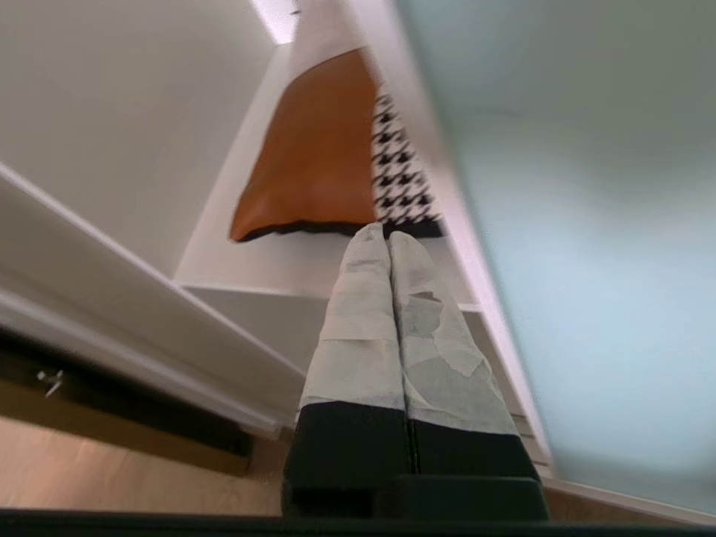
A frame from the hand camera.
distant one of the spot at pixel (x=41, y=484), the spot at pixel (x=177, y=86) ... spot at pixel (x=41, y=484)
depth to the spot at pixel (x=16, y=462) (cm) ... 158.2
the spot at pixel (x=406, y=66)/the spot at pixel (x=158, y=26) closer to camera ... spot at pixel (x=406, y=66)
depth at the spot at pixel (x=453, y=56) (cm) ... 11.8
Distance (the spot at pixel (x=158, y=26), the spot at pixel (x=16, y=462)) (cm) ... 164.2
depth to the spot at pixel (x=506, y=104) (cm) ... 12.9
